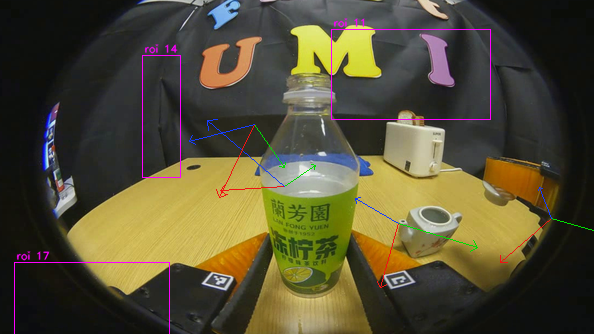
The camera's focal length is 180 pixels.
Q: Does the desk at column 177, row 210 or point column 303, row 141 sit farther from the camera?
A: the desk at column 177, row 210
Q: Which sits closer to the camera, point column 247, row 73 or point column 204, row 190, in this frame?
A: point column 204, row 190
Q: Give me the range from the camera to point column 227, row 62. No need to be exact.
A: about 0.57 m
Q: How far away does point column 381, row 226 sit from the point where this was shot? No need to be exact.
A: about 0.23 m
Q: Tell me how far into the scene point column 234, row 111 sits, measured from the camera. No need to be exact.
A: about 0.62 m
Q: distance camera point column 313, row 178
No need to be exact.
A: about 0.08 m
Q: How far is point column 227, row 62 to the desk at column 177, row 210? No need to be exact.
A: about 0.68 m
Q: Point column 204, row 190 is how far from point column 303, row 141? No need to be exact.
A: about 0.36 m
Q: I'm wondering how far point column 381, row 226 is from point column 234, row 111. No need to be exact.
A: about 0.64 m
